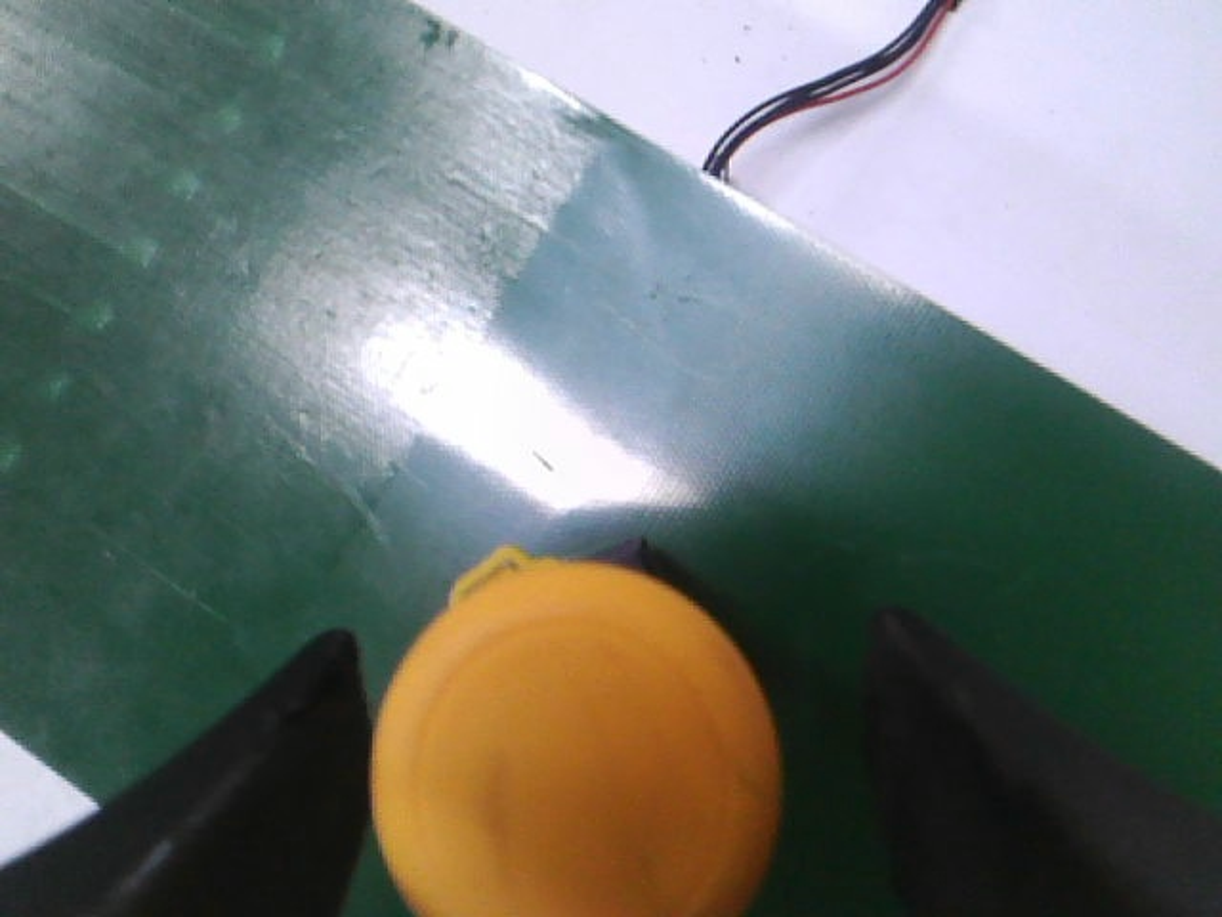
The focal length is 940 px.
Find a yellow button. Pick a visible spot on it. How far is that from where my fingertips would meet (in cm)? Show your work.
Where the fingertips would meet: pixel (629, 694), depth ≈ 11.7 cm
Yellow button: pixel (579, 759), depth ≈ 9.2 cm
Ahead = object depth − fingertip depth = 9.2 − 11.7 = -2.5 cm
Right of the fingertips ≈ -0.5 cm
Down from the fingertips ≈ 0.0 cm
Distance = √(ahead² + right² + down²) = √((-2.5)² + (-0.5)² + 0.0²) = 2.5 cm
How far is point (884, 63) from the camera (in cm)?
23.3
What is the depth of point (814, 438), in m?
0.158
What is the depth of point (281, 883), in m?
0.092
